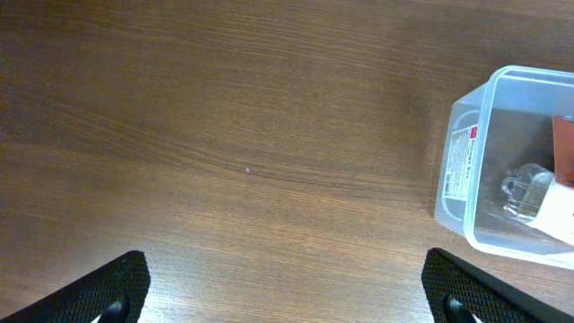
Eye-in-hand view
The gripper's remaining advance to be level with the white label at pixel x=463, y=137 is 23.0cm.
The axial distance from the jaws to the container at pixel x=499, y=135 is 28.4cm.
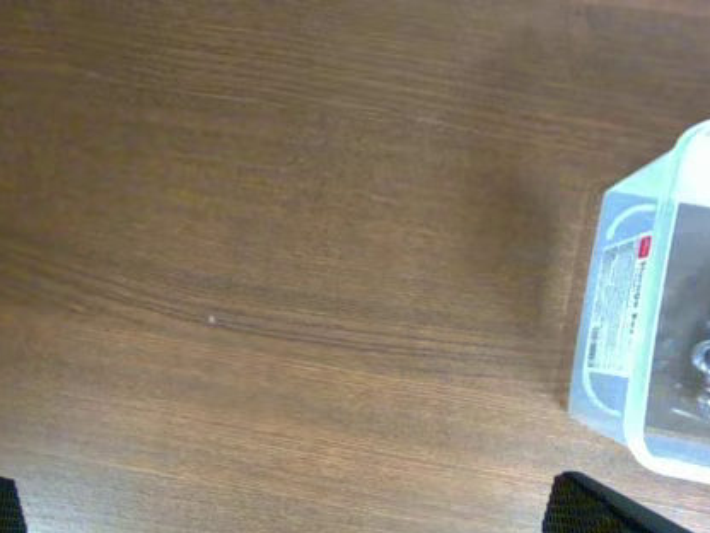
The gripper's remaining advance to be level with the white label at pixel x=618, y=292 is 21.8cm.
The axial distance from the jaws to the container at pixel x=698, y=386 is 24.1cm.
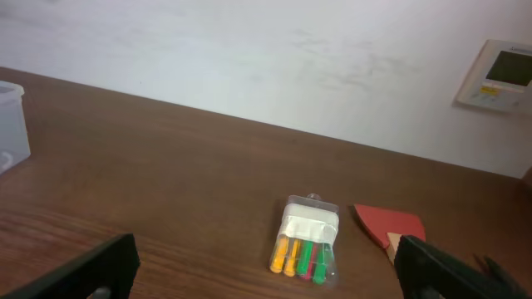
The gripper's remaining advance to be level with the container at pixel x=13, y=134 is 24.3cm.
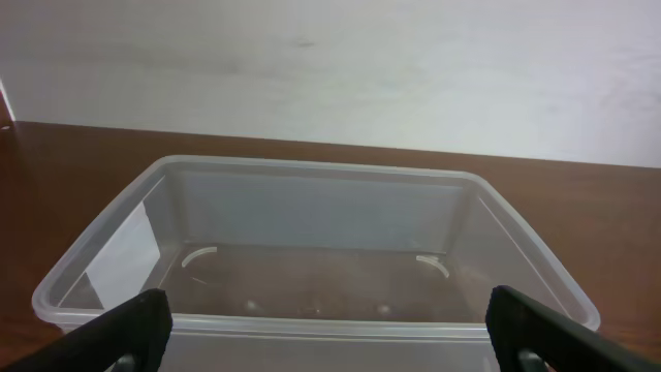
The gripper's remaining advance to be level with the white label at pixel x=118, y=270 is 11.4cm.
